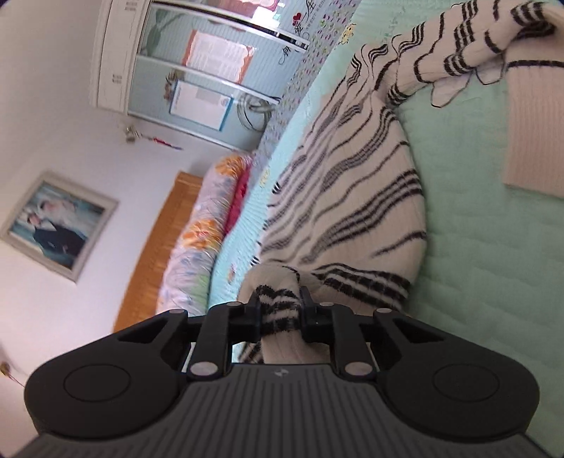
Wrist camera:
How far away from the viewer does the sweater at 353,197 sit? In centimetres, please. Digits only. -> 24.6
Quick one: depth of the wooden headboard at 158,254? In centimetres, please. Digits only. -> 156.4
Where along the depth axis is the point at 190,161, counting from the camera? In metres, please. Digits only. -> 2.398
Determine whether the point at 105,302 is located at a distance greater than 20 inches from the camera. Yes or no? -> yes
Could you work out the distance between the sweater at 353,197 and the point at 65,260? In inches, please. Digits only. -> 77.4
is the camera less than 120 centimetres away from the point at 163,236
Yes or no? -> no
